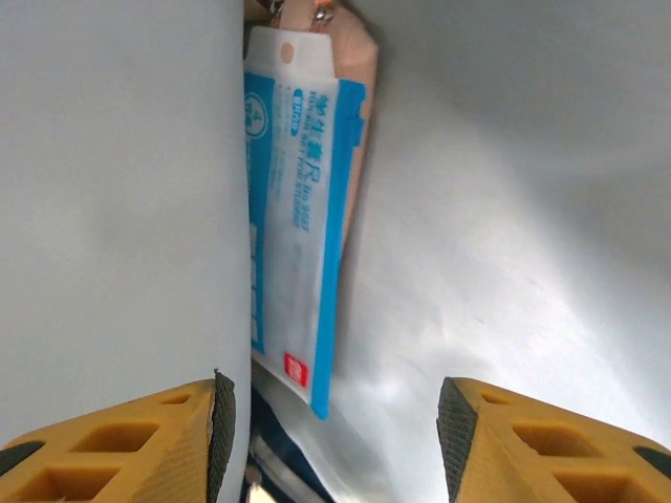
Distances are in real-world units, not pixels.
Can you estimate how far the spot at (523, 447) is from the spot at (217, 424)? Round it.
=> 6 cm
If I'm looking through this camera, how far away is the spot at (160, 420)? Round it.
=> 7 cm
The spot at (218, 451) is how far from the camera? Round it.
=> 8 cm
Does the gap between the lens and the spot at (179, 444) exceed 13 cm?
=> No
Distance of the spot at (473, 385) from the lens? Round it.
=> 9 cm
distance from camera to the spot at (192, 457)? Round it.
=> 7 cm
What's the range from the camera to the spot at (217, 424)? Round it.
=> 8 cm
